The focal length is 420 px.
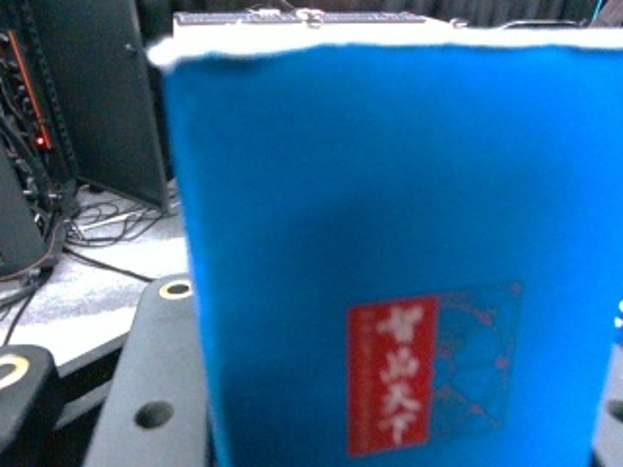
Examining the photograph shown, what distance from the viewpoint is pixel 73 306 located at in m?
1.31

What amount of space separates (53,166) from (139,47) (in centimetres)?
66.6

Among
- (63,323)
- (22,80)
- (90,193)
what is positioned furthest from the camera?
(90,193)

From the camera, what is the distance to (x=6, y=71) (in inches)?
54.91

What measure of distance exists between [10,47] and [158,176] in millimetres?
629

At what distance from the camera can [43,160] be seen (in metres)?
1.55

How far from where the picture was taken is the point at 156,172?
1.50m

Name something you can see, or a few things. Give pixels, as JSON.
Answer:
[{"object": "blue book", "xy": [400, 263]}]

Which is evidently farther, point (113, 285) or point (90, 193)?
point (90, 193)

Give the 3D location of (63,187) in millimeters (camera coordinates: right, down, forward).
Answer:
(-983, -181, 1650)

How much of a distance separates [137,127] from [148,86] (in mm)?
167

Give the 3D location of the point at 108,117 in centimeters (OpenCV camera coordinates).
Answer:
(-71.7, -40.8, 147.3)

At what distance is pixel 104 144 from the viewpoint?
1563mm

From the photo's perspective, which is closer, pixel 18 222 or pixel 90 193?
pixel 18 222

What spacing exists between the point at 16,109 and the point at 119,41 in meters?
0.48

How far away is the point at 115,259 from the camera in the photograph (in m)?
1.52

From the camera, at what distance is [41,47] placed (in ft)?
4.76

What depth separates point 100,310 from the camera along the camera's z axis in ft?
4.29
